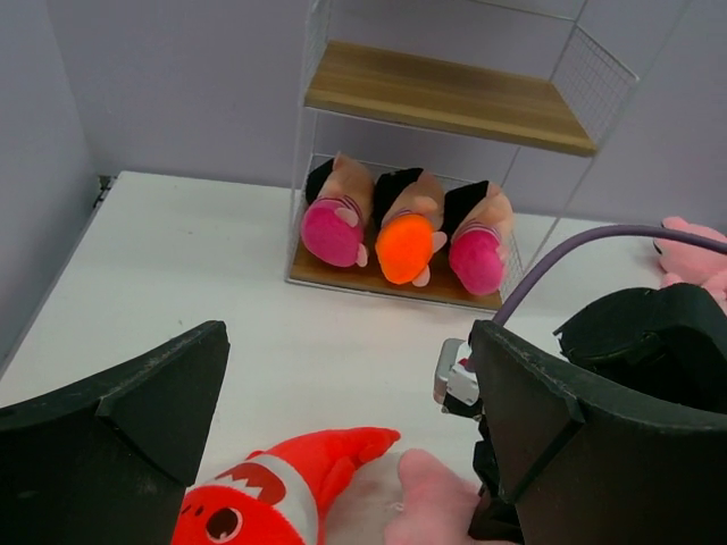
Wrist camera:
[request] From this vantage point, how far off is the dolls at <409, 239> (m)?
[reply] Maybe 0.515 m.
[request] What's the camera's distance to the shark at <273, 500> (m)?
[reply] Roughly 0.305 m.
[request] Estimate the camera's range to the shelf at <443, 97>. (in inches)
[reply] 18.5 in.
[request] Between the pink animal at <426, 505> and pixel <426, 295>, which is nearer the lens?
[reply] Closer: the pink animal at <426, 505>
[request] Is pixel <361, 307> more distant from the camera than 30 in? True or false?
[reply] false
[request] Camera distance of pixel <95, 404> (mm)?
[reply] That's 79 mm.
